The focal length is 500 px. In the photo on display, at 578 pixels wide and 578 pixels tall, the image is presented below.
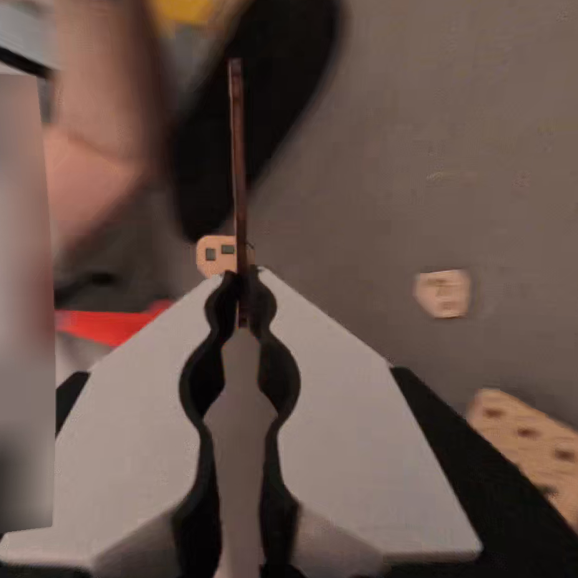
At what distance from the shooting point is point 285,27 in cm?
30.5

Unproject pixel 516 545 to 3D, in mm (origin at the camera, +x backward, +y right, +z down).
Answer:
(-66, 29, 34)

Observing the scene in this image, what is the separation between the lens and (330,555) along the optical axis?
66 mm

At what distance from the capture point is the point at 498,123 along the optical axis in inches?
7.92

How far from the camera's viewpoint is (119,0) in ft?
1.02

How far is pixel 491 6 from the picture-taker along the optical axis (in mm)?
216

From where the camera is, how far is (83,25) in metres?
0.31

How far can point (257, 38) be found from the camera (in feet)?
1.08

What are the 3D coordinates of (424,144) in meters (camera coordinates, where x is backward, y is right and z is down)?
(-0.227, 0.056, -0.061)

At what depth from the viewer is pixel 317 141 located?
288mm

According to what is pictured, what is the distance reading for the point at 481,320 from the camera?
0.616 feet
